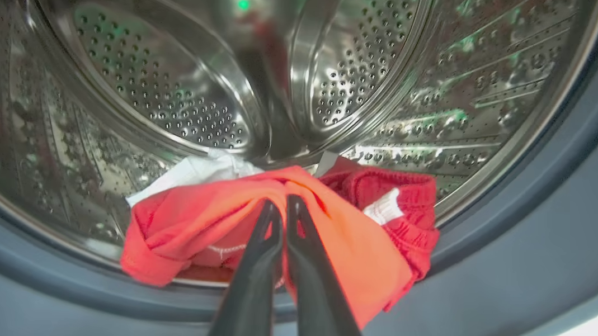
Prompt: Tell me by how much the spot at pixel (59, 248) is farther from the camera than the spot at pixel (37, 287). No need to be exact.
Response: 1 inch

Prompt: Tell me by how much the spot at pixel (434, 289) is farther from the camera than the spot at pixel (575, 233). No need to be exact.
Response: 2 inches

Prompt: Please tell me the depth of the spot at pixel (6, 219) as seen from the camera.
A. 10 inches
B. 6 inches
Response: B

